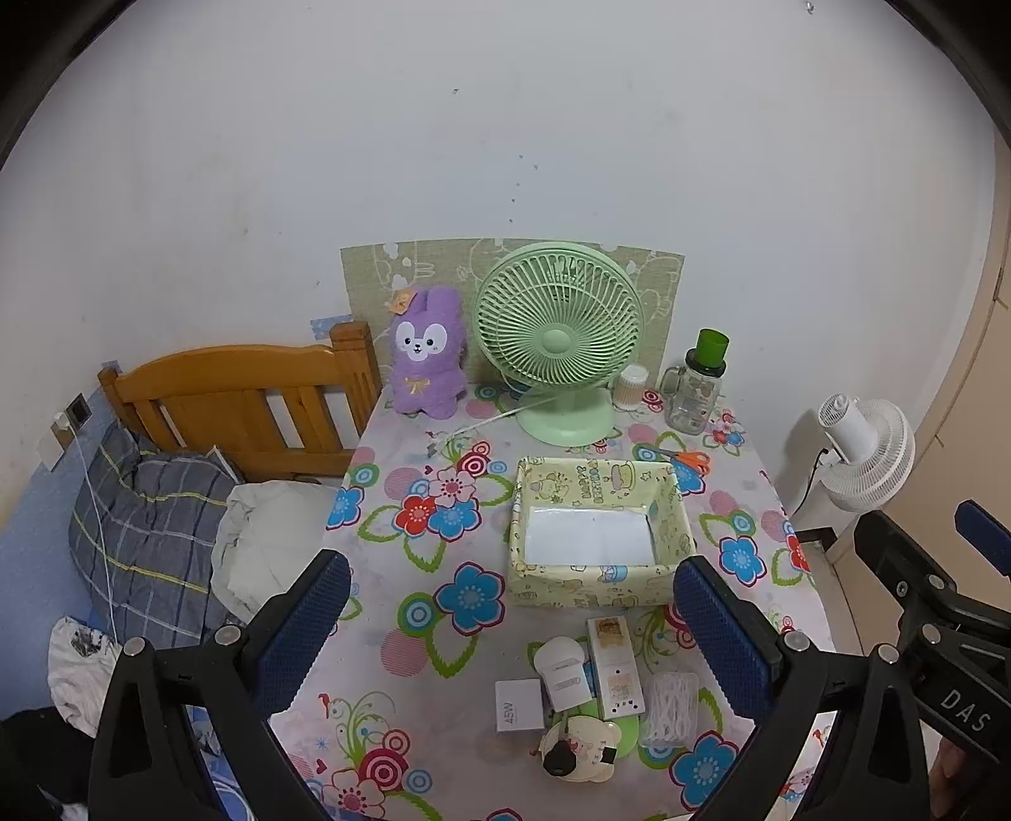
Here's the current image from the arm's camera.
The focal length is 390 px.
Prompt: x, y, z in meters of the purple plush rabbit relative to the camera (x right, y down, z forward)?
Response: (-0.132, -0.174, 0.610)

Prompt: Locate the green desk fan in 3D relative to the camera. Output x, y, z in meters, where the axes are x right, y down, z forward.
Response: (0.053, -0.149, 0.430)

